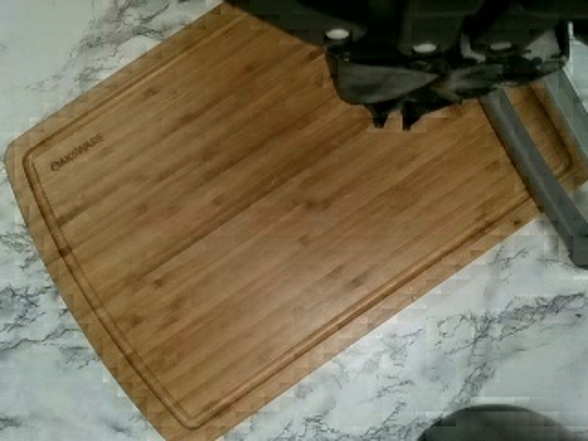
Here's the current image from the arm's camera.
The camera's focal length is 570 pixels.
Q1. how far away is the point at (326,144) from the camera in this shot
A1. 46.1 centimeters

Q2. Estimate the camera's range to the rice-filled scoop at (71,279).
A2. I can't tell, because I don't see any rice-filled scoop.

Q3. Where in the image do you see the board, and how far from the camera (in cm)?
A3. (265,239), 45.5 centimeters

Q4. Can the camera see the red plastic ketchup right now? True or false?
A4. false

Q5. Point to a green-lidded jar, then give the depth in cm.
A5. I don't see a green-lidded jar.

